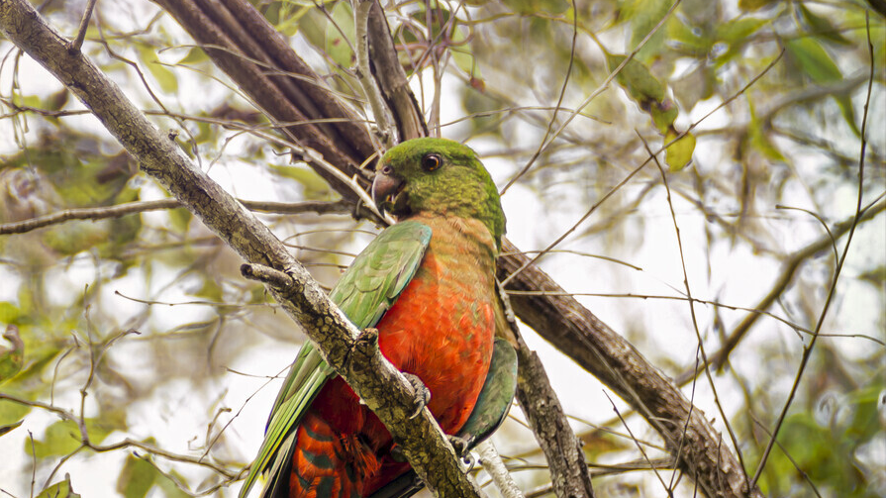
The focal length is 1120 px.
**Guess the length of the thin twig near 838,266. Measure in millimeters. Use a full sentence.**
The true length of the thin twig near 838,266, not its pixel size, is 311 millimetres.

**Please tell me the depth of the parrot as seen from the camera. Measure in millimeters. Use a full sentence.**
The parrot is at a depth of 721 millimetres.

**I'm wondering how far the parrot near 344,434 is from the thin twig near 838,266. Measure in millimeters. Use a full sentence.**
The actual distance between the thin twig near 838,266 and the parrot near 344,434 is close to 335 millimetres.

